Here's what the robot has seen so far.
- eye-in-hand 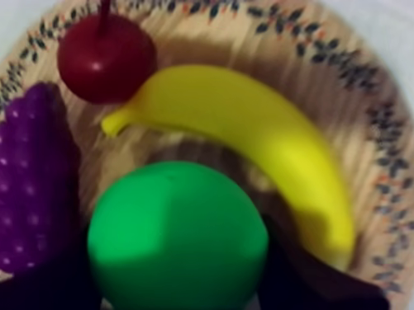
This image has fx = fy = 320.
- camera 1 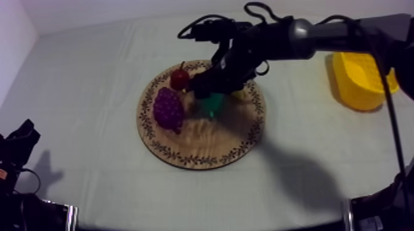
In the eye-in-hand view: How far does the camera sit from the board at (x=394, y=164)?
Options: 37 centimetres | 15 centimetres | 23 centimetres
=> 15 centimetres
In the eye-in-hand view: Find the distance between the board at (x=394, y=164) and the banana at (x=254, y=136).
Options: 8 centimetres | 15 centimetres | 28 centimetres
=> 8 centimetres
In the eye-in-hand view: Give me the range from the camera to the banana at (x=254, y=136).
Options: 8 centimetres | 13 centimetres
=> 13 centimetres
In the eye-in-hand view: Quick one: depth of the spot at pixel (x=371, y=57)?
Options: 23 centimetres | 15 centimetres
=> 15 centimetres
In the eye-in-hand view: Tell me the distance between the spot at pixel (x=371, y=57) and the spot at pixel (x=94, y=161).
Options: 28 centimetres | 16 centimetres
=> 16 centimetres
